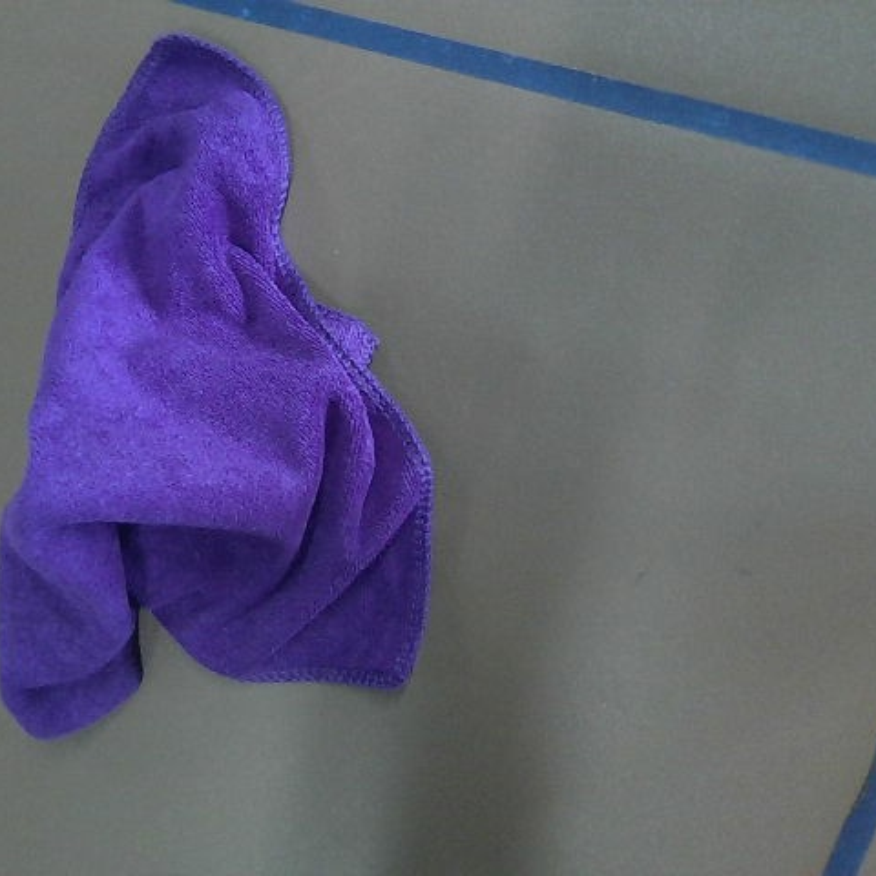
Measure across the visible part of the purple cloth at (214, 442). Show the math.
Real span ≈ 22.5 cm
Edges: (214, 48), (214, 668)
Apparent span = 668 − 48 = 620 px
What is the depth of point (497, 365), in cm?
29.3
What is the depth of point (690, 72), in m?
0.274
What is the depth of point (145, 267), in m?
0.286
